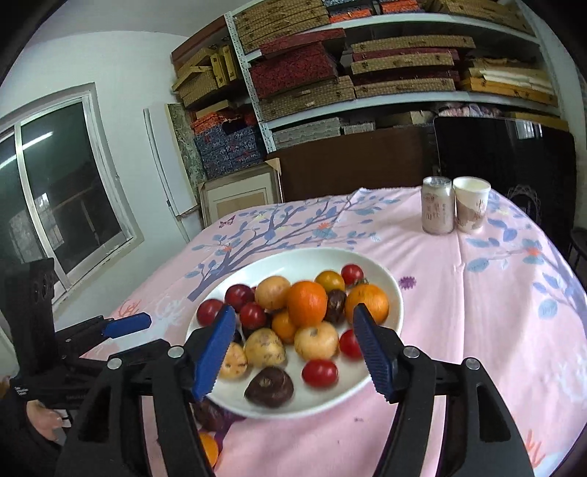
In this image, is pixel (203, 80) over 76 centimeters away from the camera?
yes
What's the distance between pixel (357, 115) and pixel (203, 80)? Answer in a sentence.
I get 107.1 centimeters.
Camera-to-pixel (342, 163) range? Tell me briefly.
110.6 centimeters, roughly.
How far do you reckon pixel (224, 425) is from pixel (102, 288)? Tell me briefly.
Approximately 126.0 centimeters.
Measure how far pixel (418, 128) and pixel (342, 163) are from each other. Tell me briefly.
approx 44.6 centimeters
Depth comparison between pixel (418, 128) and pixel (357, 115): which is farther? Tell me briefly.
pixel (357, 115)
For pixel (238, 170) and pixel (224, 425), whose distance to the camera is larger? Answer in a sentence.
The farther one is pixel (238, 170).
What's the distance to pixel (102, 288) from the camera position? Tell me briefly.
Approximately 91.6 centimeters.
